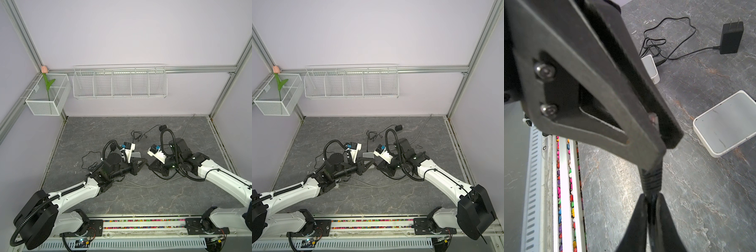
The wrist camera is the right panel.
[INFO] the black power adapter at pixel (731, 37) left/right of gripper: Right.
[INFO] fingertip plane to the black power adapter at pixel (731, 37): 253 millimetres.
